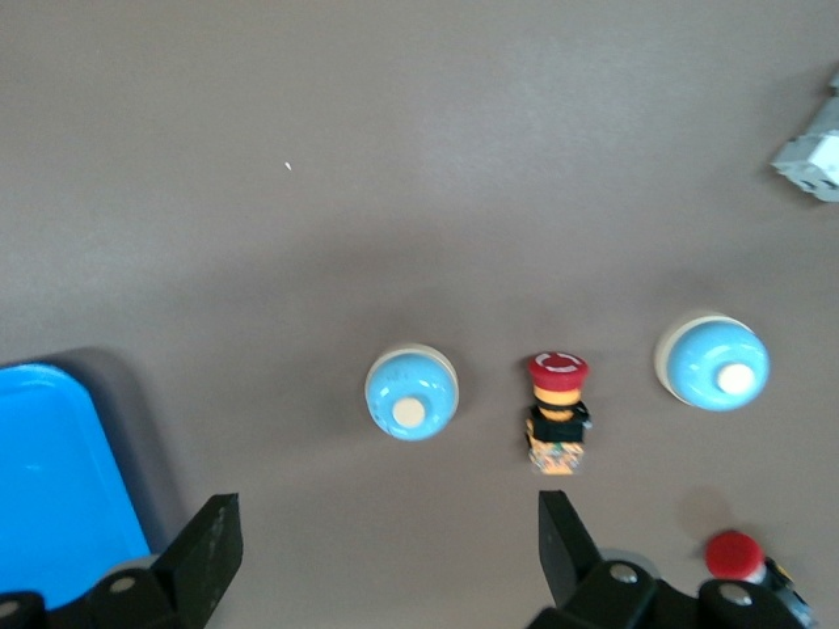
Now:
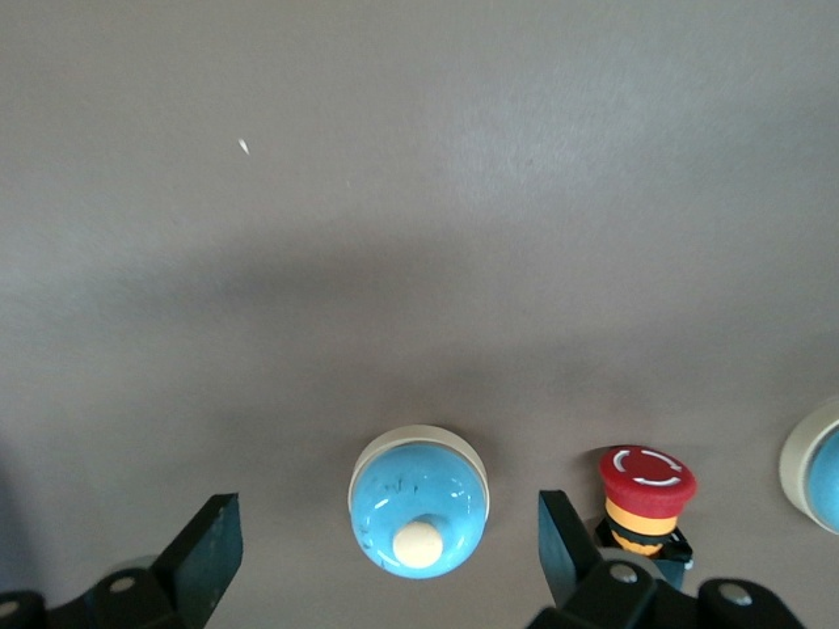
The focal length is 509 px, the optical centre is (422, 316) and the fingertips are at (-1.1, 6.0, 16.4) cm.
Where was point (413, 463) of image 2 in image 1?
[405, 363]
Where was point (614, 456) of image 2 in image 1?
[537, 356]
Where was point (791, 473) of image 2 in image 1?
[659, 364]
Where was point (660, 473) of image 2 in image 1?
[565, 365]
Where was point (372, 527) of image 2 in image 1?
[380, 405]
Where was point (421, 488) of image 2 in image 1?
[411, 378]
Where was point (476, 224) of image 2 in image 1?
[440, 209]
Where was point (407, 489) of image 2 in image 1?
[401, 378]
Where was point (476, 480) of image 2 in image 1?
[448, 376]
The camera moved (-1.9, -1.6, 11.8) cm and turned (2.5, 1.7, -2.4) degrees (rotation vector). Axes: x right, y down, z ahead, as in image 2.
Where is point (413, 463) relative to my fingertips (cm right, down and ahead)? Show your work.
Same point in image 1: (405, 363)
Lens distortion: small
With the camera's turn undone = (405, 363) rotated by (-2.5, -1.7, 2.4) degrees = (387, 385)
Shift in y = 385 - 463 = -78 px
Pixels from centre = 385 - 316 = 69 px
Depth = (focal length × move down - pixels from centre × move ahead) / shift = (509 × (-1.6) - 69 × 11.8) / (-78) = (-814.4 - 814.2) / (-78) = -1628.6 / (-78) = 20.9 cm
Right of the camera = (x - centre x) × depth / focal length = (413 - 422) × 20.9 / 509 = -0.4 cm
Down from the camera = (y - centre y) × depth / focal length = (463 - 316) × 20.9 / 509 = 6.0 cm
Offset = (right, down, depth) - fingertips = (-0.4, 6.0, 20.9) - (-1.1, 6.0, 16.4) = (0.7, 0.0, 4.5) cm
Between the fingers? no
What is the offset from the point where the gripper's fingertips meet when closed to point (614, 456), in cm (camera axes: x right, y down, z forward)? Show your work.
Same point in image 1: (537, 356)
Lens distortion: small
With the camera's turn undone = (537, 356) rotated by (-2.5, -1.7, 2.4) degrees = (519, 383)
Shift in x = 519 - 614 = -95 px
Pixels from centre = 519 - 422 = 97 px
Depth = (focal length × move right - pixels from centre × move ahead) / shift = (509 × (-1.9) - 97 × 11.8) / (-95) = (-967.1 - 1144.6) / (-95) = -2111.7 / (-95) = 22.2 cm
Right of the camera = (x - centre x) × depth / focal length = (614 - 422) × 22.2 / 509 = 8.4 cm
Down from the camera = (y - centre y) × depth / focal length = (456 - 316) × 22.2 / 509 = 6.1 cm
Offset = (right, down, depth) - fingertips = (8.4, 6.1, 22.2) - (-1.1, 6.0, 16.4) = (9.5, 0.1, 5.8) cm
Between the fingers? no
